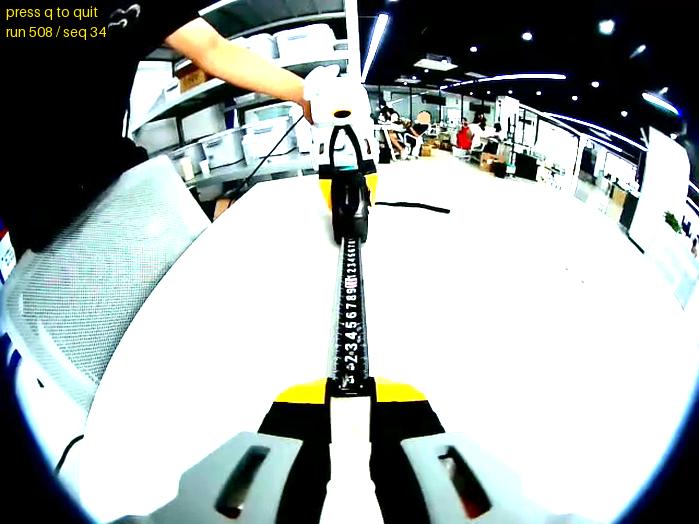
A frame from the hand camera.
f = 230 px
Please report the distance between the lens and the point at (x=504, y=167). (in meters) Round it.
Maybe 3.4 m.
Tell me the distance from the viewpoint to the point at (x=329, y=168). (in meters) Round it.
It's 0.3 m away.
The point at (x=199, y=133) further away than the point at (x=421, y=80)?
No.
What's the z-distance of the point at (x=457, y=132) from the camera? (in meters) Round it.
Depth: 4.3 m.
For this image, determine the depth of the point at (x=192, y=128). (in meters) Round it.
1.7 m.
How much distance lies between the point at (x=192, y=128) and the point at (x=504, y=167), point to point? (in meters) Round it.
4.9 m or so.
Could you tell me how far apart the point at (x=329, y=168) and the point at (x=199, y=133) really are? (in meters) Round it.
I get 2.6 m.
